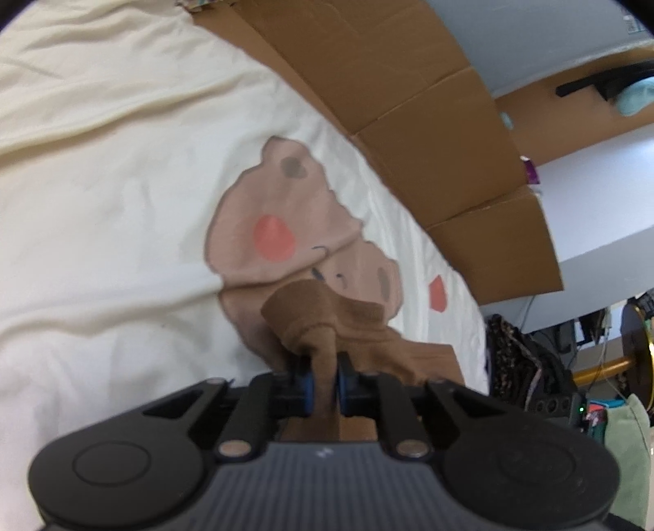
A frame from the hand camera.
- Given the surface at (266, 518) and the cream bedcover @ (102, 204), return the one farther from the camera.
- the cream bedcover @ (102, 204)
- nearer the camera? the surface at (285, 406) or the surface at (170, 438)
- the surface at (170, 438)
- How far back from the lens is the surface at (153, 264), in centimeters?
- 13.0 cm
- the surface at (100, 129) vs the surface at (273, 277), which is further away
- the surface at (273, 277)
